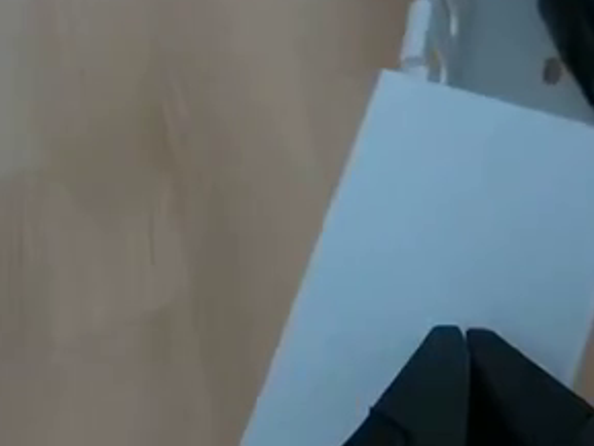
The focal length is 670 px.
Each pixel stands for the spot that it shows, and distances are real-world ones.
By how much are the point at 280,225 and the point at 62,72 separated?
9.8 cm

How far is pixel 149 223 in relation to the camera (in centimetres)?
20.3

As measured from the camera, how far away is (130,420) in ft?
0.612

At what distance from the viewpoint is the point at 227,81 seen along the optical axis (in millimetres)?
207

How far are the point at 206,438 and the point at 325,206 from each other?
0.068m

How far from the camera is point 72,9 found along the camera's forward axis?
0.784 feet

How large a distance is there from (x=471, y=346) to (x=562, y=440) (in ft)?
0.097

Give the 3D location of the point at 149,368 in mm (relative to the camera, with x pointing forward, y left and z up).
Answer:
(189, 39, -40)

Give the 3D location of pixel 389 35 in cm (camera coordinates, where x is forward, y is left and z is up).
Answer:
(19.0, -2.7, 5.3)

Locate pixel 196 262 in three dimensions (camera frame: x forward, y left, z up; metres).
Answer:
(0.193, 0.027, -0.011)

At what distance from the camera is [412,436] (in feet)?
0.220

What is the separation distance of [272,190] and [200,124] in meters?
0.033

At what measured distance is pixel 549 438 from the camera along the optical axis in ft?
0.213

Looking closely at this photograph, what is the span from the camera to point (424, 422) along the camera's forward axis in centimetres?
7.0

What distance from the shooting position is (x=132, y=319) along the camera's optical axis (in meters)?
0.196

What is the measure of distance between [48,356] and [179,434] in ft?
0.162

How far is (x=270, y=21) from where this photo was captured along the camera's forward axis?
0.207 m

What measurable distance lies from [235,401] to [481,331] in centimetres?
9.3
